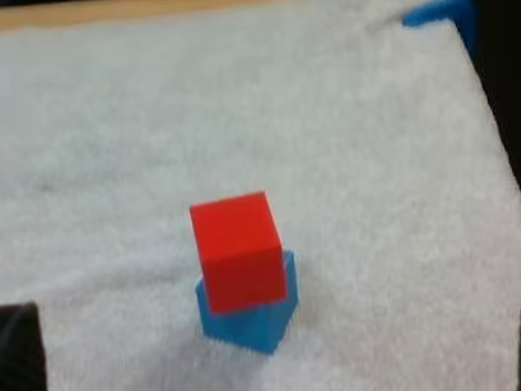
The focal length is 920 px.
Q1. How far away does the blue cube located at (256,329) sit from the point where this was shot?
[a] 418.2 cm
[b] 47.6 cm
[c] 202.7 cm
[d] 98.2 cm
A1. b

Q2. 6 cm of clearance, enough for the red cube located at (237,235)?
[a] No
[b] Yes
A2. b

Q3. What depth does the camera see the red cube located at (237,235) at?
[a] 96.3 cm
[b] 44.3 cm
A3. b

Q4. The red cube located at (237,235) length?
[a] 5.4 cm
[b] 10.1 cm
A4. a

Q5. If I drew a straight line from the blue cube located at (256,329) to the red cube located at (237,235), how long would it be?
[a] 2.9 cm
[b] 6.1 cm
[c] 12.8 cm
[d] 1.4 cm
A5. b

